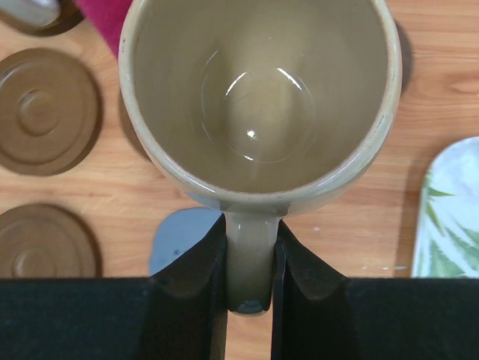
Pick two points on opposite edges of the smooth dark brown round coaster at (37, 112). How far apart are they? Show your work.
Actual size ≈ 10.8 cm
Opposite edges: (38, 49), (38, 175)
Size in pixels = 175 - 49 = 126 px
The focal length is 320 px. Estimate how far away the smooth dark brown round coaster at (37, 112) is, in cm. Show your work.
Distance = focal length * actual size / size in pixels = 320 * 10.8 / 126 = 27.4 cm
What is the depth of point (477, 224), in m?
0.24
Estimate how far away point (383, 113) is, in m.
0.10
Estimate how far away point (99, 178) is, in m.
0.27
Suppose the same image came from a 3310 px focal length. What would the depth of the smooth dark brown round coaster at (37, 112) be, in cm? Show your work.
Distance = focal length * actual size / size in pixels = 3310 * 10.8 / 126 = 283.7 cm
